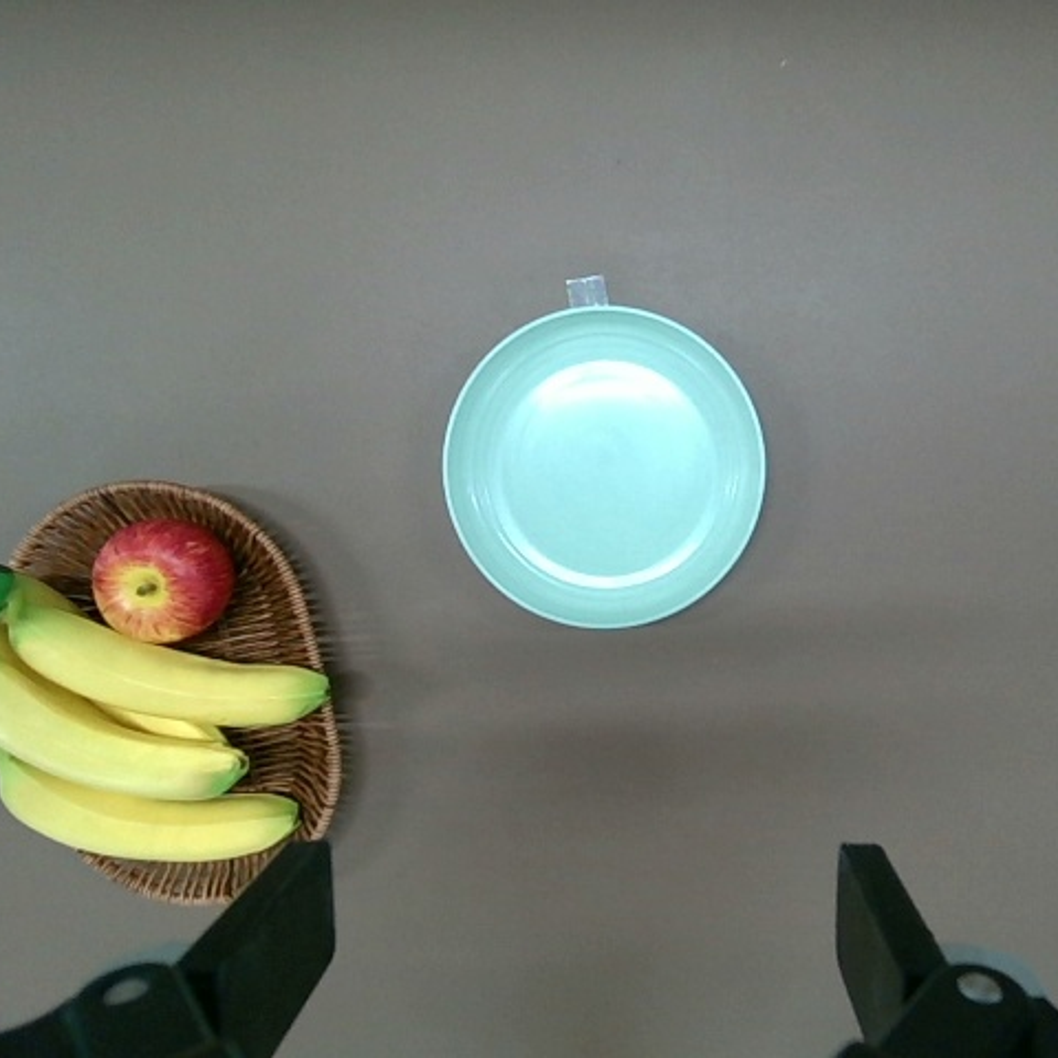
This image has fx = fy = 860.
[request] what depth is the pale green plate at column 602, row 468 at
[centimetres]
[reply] about 54 centimetres
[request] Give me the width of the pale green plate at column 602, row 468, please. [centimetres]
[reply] about 20 centimetres
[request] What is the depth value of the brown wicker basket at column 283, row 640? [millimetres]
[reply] about 550 millimetres
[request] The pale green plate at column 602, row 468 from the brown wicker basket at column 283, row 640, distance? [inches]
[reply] about 9 inches
